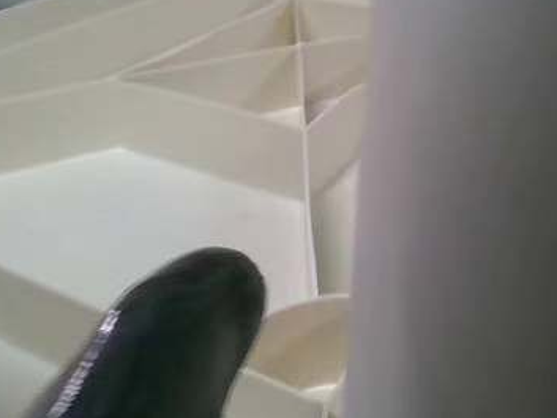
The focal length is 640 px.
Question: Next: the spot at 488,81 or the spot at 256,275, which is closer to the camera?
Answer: The spot at 488,81.

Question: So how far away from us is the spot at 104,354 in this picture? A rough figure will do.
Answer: 7cm.

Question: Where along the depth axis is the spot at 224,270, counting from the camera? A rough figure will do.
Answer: 9cm.

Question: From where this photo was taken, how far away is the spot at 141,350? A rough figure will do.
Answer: 7cm.

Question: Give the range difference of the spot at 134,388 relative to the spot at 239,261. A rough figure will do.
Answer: -3cm.

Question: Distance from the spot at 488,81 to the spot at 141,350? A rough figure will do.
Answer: 5cm.

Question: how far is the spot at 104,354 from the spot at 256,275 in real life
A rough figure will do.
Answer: 3cm.

